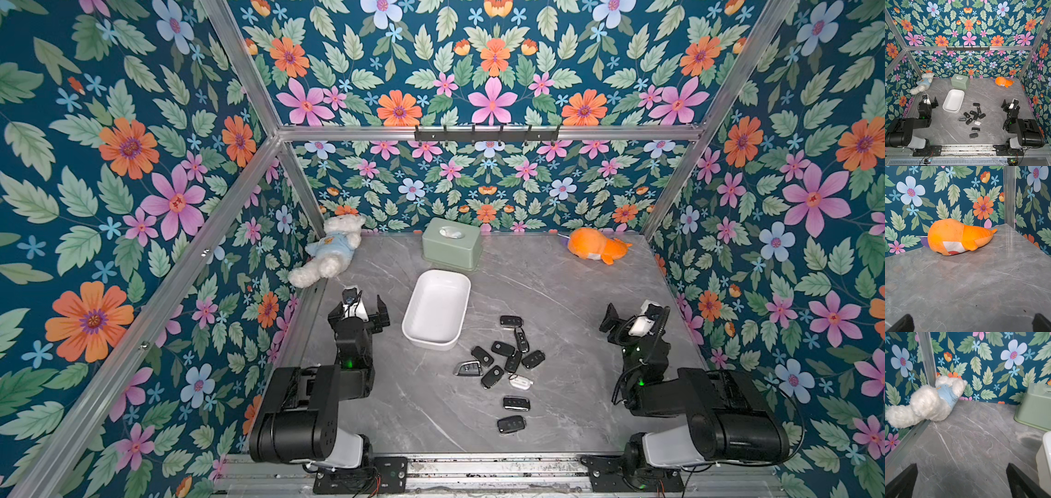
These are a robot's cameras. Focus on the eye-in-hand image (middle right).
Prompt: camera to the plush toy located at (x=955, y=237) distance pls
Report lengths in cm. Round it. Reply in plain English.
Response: In this image, the depth of the plush toy located at (x=955, y=237) is roughly 32 cm.

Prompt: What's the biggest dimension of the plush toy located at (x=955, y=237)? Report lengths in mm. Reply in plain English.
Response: The span of the plush toy located at (x=955, y=237) along its longest direction is 164 mm.

